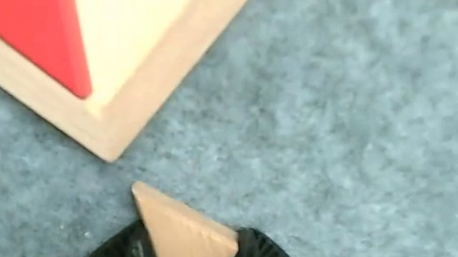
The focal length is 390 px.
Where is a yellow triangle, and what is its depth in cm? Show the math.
Position in the image: (196, 247)
Endpoints: (156, 255), (230, 229)
Size in the image = sqrt((230 - 156)^2 + (255 - 229)^2) = 78 px
Physical size ≈ 2.3 cm
Depth = focal length * physical size / size in the image = 390 * 2.3 / 78 = 11.5 cm
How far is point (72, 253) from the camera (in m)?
0.122
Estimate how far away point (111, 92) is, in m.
0.099
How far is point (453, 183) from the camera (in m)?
0.113
